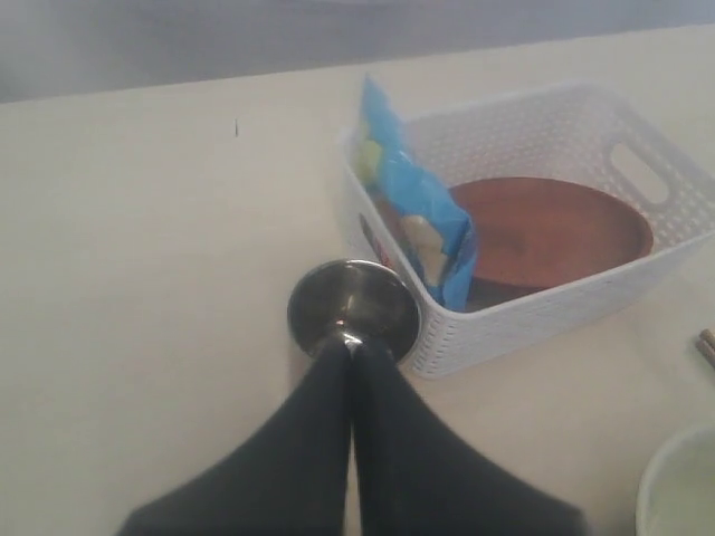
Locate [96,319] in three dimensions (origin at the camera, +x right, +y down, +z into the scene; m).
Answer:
(-0.168, 0.050, 0.360)

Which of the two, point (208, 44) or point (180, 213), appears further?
point (208, 44)

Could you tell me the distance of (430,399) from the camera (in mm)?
340

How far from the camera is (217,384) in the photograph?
1.105 feet

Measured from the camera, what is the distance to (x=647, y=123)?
1.266 ft

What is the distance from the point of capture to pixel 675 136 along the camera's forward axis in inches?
21.33

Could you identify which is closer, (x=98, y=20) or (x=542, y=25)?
(x=98, y=20)

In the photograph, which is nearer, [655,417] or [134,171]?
[655,417]

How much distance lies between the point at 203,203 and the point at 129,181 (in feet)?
0.215

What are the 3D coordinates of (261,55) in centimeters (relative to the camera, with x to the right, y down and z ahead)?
(-9.9, -19.9, 58.3)

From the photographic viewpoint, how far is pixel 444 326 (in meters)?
0.272

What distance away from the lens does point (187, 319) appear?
1.196ft

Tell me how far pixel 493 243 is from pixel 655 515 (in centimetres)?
17.9

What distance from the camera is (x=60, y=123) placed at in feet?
1.590

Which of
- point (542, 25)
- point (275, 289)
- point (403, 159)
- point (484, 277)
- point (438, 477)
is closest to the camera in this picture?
point (438, 477)

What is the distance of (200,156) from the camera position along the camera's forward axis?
1.547 feet

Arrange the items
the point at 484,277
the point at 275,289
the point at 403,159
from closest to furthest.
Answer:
the point at 403,159
the point at 484,277
the point at 275,289

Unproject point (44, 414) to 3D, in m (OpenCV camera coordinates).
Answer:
(-0.178, 0.098, 0.317)

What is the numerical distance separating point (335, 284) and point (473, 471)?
240 mm

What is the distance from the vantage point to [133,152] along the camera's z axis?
468mm

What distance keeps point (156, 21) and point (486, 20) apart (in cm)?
34.5

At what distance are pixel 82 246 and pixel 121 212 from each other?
39 millimetres

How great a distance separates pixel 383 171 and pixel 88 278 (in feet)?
0.749
